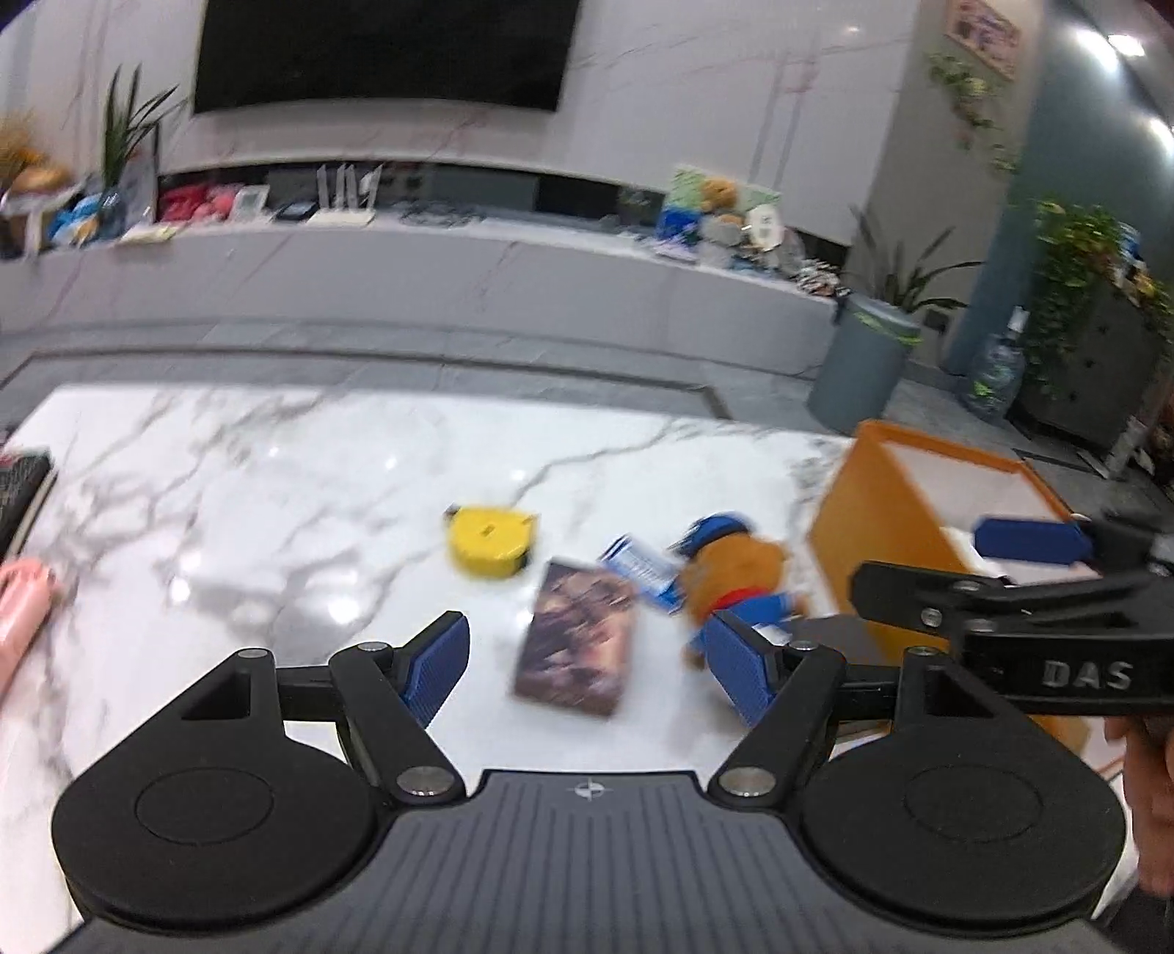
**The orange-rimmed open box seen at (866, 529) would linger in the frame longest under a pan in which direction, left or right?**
Right

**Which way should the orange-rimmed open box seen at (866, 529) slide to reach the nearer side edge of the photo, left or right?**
Right

